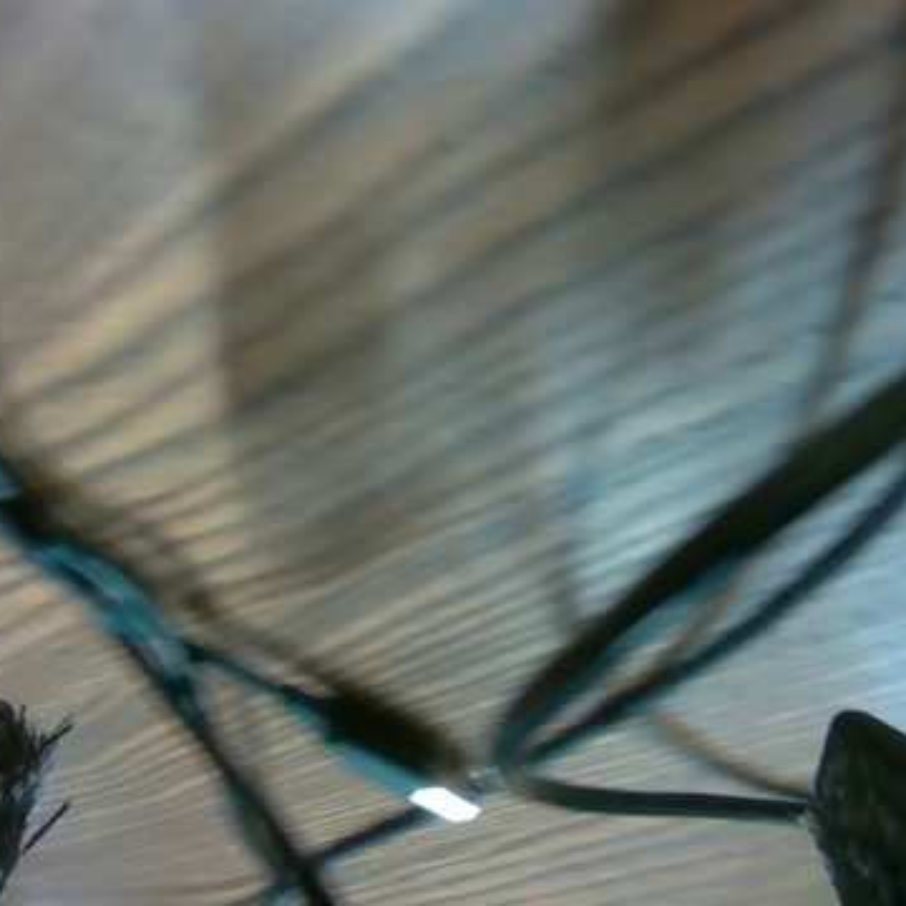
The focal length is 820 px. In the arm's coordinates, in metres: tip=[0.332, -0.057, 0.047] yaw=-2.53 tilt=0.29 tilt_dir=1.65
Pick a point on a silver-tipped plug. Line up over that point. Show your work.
Silver-tipped plug: at (444, 804)
Going straight down, the gripper lands at: (487, 462)
Error right in the image ≈ -0.006 m
Error up in the image ≈ -0.107 m
Image right, in the arm's axes = (cos(yaw), sin(yaw)) = (cos(-2.53), sin(-2.53)) = (-0.819, -0.574)
Image up, in the arm's axes = (-sin(yaw), cos(yaw)) = (0.574, -0.819)
Move = error right × image right + error up × image up = -0.006 × (-0.819, -0.574) + (-0.107) × (0.574, -0.819) = (-0.057, 0.091) m
Goal = tip + move = (0.332, -0.057) + (-0.057, 0.091) = (0.275, 0.034) m
Distance to move = √((-0.057)² + 0.091²) = 0.107 m
Lined up to begin with (within 0.02 m)? 0.107 ≥ 0.02, so no
